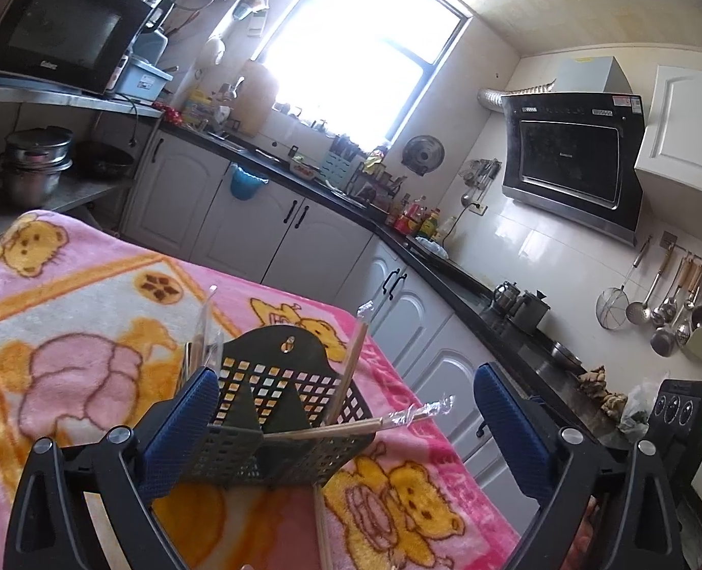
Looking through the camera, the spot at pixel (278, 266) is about 1.61 metres away.
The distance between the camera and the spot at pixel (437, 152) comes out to 2.04 metres.
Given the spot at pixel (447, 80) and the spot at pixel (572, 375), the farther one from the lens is the spot at pixel (447, 80).
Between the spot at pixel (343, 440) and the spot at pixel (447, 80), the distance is 2.43 metres.
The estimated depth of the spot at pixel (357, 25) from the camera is 1.69 metres.
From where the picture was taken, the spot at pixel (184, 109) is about 1.50 metres away.
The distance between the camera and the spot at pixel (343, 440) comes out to 0.26 metres.
